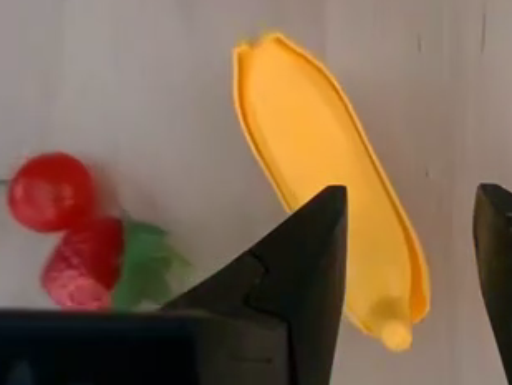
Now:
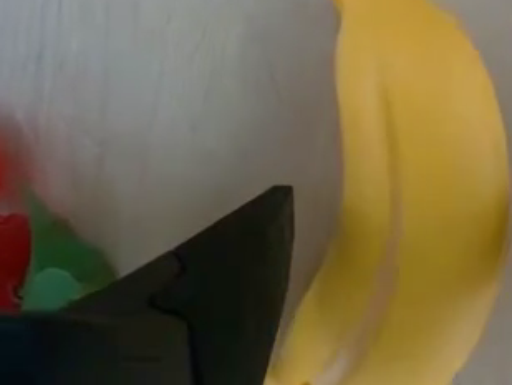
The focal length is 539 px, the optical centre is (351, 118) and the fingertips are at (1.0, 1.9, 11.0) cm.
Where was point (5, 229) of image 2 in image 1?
[103, 225]
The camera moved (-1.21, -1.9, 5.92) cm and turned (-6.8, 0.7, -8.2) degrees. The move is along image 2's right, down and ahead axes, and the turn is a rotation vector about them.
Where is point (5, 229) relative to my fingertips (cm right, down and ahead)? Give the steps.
Same point in image 1: (103, 225)
Lens distortion: small
With the camera's turn undone = (103, 225) rotated by (6.8, -0.7, 8.2) degrees = (90, 124)
Disparity in y = 124 − 229 = -105 px
Pixels from centre = 124 − 118 = 6 px
Depth = (focal length × move down − pixels from centre × move ahead) / disparity = (539 × (-1.9) − 6 × 5.92) / (-105) = (-1024.1 − 35.52) / (-105) = -1059.62 / (-105) = 10.1 cm
Right of the camera = (x − centre x) × depth / focal length = (5 − 351) × 10.1 / 539 = -6.5 cm
Down from the camera = (y − centre y) × depth / focal length = (229 − 118) × 10.1 / 539 = 2.1 cm
From the fingertips = (right, down, depth) − fingertips = (-6.5, 2.1, 10.1) − (1.0, 1.9, 11.0) = (-7.5, 0.2, -0.9) cm
Between the fingers? no
